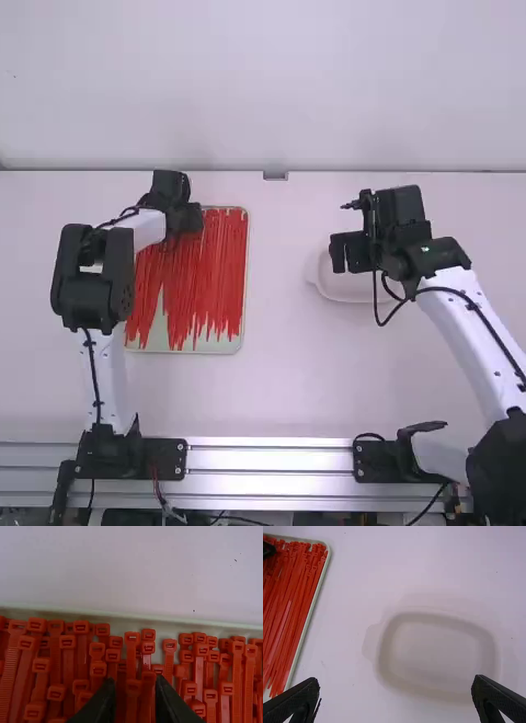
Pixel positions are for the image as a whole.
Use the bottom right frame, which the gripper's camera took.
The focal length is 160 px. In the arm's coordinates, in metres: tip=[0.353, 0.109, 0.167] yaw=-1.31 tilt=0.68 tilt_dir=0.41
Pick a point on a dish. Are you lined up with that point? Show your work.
Dish: at (435, 649)
Spot straight below the gripper: (409, 669)
Error right in the image ≈ 0.047 m
Error up in the image ≈ 0.034 m
Image right, in the arm's axes = (cos(yaw), sin(yaw)) = (cos(-1.31), sin(-1.31)) = (0.258, -0.966)
Image up, in the arm's axes = (-sin(yaw), cos(yaw)) = (0.966, 0.258)
Move = error right × image right + error up × image up = 0.047 × (0.258, -0.966) + 0.034 × (0.966, 0.258) = (0.045, -0.037) m
Goal = tip + move = (0.353, 0.109) + (0.045, -0.037) = (0.398, 0.072) m
Length of the move = √(0.045² + (-0.037)²) = 0.058 m
Lined up (within 0.02 m)? 0.058 ≥ 0.02, so no
